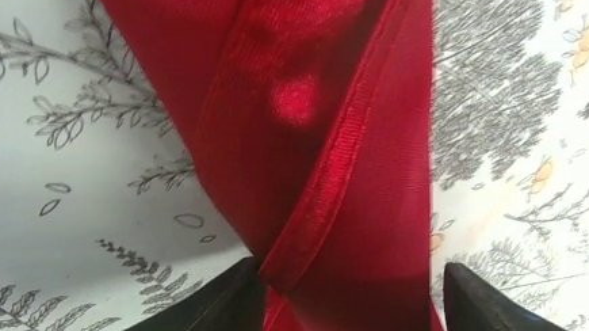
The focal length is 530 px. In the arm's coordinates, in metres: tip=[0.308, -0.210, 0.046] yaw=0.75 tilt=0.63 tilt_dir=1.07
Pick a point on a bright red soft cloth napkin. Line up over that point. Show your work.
Bright red soft cloth napkin: at (267, 0)
Going straight down, the gripper lands at: (352, 272)
Offset right in the image ≈ -0.015 m
Offset up in the image ≈ 0.077 m
Image right, in the arm's axes = (cos(yaw), sin(yaw)) = (cos(0.75), sin(0.75)) = (0.732, 0.682)
Image up, in the arm's axes = (-sin(yaw), cos(yaw)) = (-0.682, 0.732)
Move = offset right · image right + offset up · image up = -0.015 · (0.732, 0.682) + 0.077 · (-0.682, 0.732) = (-0.063, 0.046) m
Target = tip + move = (0.308, -0.210) + (-0.063, 0.046) = (0.245, -0.164) m
Length of the move = √((-0.063)² + 0.046²) = 0.078 m
Lined up already (within 0.02 m)? 0.078 ≥ 0.02, so no
